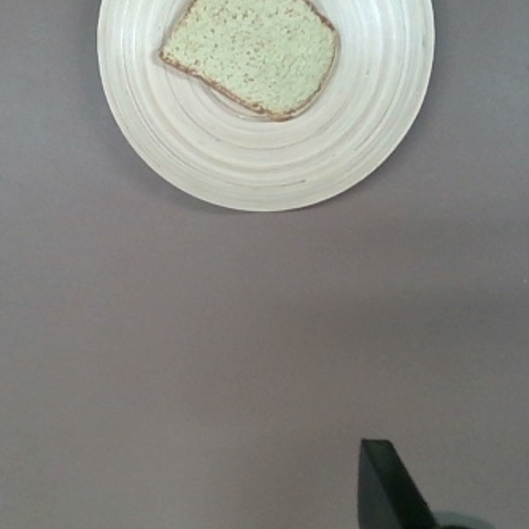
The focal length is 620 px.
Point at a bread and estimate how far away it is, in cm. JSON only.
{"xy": [253, 34], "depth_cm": 55.6}
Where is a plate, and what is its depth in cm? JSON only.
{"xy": [380, 94], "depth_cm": 56.2}
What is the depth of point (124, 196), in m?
0.61
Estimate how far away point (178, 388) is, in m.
0.64
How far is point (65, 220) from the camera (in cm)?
61.7
